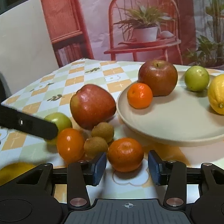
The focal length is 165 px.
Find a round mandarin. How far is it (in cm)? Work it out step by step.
Location: (126, 154)
Opposite edges: (108, 160), (143, 149)
Span in the image = √((143 − 108)² + (160 − 149)²) = 37 px
Actual span ≈ 3.2 cm
Depth = focal length × actual span / span in the image = 165 × 3.2 / 37 = 14.3 cm
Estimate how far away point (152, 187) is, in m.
0.145
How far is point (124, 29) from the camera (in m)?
0.807
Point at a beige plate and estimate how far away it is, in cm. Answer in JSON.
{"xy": [183, 129], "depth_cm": 20.1}
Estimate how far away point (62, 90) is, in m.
0.394
